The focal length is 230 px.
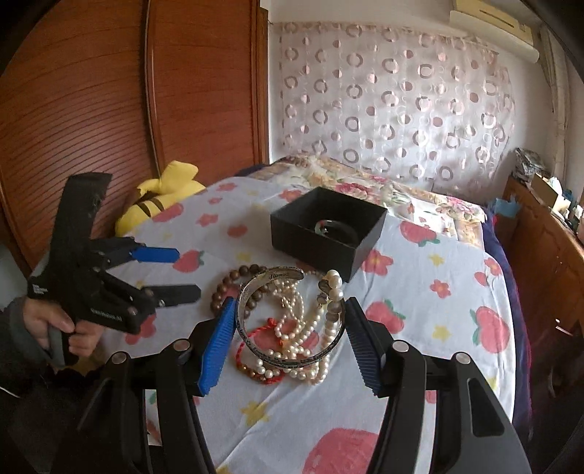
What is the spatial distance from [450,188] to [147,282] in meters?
2.236

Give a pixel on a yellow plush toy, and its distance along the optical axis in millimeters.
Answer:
[160,197], 687 millimeters

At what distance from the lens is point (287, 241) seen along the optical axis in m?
0.308

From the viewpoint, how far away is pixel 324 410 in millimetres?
157

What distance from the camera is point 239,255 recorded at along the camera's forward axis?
32.5 cm

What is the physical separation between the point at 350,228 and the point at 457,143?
190.5 centimetres

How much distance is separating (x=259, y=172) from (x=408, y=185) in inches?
56.97

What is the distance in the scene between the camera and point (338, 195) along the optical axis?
1.178ft

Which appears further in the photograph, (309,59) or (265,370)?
(309,59)

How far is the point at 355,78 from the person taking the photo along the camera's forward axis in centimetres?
152.7

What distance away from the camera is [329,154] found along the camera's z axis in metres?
2.091

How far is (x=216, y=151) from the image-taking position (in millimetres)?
1085

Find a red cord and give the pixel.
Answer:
[253, 333]

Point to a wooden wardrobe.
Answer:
(109, 109)

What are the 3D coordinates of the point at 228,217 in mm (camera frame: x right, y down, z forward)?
(-117, -54, 409)

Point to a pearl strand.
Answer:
(334, 287)

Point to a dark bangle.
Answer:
(329, 227)

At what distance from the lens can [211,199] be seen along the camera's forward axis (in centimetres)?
47.5

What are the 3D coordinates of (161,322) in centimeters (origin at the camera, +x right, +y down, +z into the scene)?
(-15.4, 9.1, 22.6)

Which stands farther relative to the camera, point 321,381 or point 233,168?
point 233,168

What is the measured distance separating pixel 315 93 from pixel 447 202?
5.092ft

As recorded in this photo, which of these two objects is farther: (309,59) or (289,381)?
(309,59)

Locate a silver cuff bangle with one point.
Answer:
(256,287)
